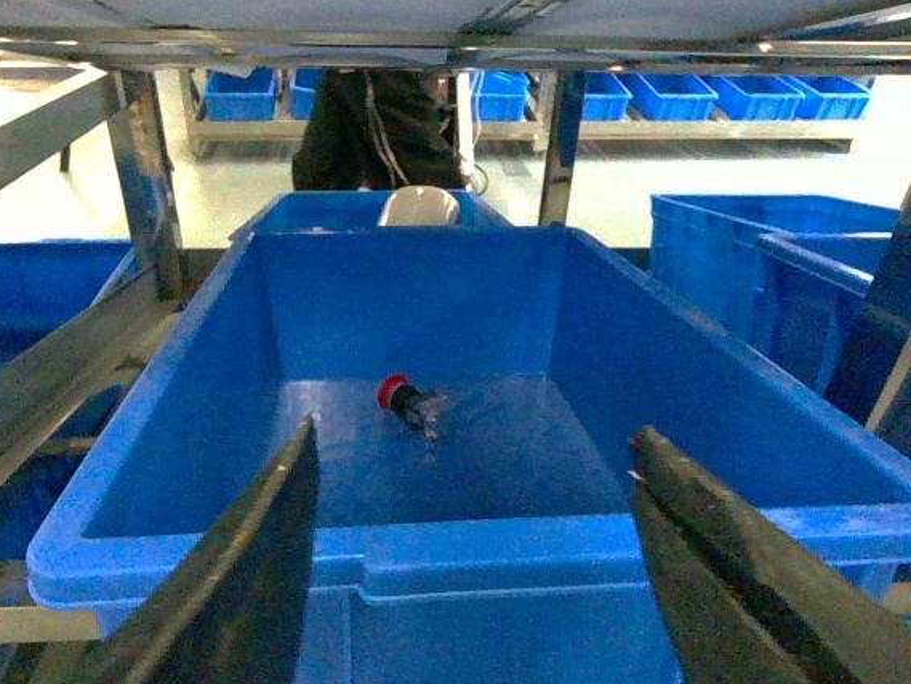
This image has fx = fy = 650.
Query: How far does the TCP still need to travel forward to reach the level of the big glossy blue plastic tub seen at (479, 561)?
[1] 4.6 centimeters [2] 15.1 centimeters [3] 10.2 centimeters [4] 6.8 centimeters
Result: 4
Query: By how much, and which way, is the big glossy blue plastic tub seen at (479, 561) off to the side of the gripper?
Result: 1.4 centimeters to the right
Query: In this wrist-cam shot, should you move up or down to point straight at the big glossy blue plastic tub seen at (479, 561)?
[1] down [2] up
Result: 1
